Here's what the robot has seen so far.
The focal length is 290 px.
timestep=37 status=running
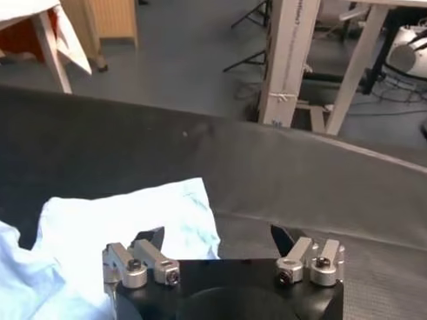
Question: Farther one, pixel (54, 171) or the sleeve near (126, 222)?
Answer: Pixel (54, 171).

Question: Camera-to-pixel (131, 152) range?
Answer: 34.4 centimeters.

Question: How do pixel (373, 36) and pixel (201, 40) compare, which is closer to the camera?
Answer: Pixel (373, 36).

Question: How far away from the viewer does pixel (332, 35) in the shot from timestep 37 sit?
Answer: 284.1 centimeters.

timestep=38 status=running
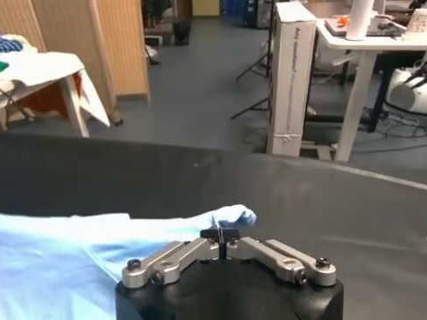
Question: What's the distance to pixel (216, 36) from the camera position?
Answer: 499.2 centimeters.

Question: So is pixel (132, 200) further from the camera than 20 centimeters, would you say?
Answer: Yes.

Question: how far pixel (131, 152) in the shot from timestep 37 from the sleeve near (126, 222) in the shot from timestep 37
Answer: 10.3 centimeters.

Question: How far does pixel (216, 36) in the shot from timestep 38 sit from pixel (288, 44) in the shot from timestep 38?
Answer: 437.0 centimeters.

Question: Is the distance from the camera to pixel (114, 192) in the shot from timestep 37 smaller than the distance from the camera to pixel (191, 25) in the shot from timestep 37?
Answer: Yes.

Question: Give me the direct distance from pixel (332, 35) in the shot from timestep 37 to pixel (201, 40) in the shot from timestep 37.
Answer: 130.4 centimeters.

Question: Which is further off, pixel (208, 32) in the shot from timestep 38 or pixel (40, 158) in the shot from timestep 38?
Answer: Pixel (208, 32) in the shot from timestep 38.

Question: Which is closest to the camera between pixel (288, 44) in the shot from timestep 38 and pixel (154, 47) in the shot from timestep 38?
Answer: Pixel (288, 44) in the shot from timestep 38.

